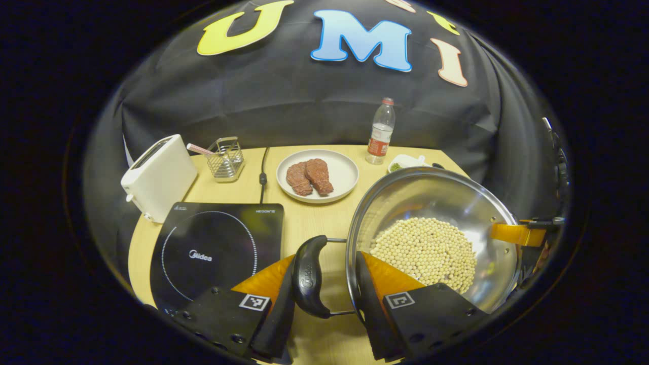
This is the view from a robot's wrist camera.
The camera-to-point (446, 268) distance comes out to 160 millimeters.
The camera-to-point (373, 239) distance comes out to 205 millimeters.
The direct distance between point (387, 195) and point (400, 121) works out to 488 millimeters.
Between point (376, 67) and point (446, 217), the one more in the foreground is point (446, 217).
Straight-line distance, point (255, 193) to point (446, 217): 427 millimeters.
